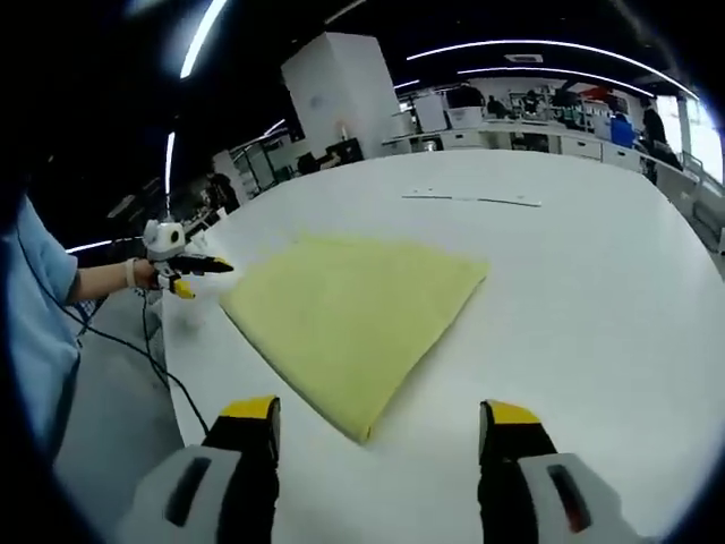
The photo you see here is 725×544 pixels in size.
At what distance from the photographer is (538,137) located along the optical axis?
2806mm

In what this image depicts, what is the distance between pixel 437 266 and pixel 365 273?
0.286 ft

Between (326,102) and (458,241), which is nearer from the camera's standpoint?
(458,241)

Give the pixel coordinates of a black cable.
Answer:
[136,346]

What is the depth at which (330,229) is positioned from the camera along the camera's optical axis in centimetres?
45.0

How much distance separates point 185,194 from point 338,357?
5930 millimetres

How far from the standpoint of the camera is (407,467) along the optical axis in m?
0.117

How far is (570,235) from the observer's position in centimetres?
24.0

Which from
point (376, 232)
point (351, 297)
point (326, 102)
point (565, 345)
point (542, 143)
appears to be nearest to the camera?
point (565, 345)

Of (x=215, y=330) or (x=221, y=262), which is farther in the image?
(x=221, y=262)

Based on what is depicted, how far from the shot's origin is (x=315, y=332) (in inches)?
9.16

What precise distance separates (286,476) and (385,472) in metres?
0.073

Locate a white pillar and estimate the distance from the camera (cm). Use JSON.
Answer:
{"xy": [339, 91], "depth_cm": 193.2}

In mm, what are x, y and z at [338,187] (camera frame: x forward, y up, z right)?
(760, 345, -126)

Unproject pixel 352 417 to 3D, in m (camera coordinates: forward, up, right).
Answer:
(0.152, -0.092, -0.016)

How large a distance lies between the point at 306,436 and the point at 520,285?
233 millimetres

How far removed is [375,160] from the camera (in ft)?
3.540

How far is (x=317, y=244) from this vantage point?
0.400 metres

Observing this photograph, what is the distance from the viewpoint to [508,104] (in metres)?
3.188
